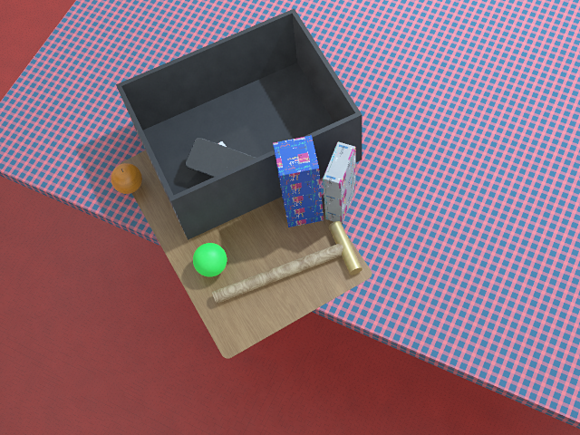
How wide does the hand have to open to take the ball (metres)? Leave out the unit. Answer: 0.06
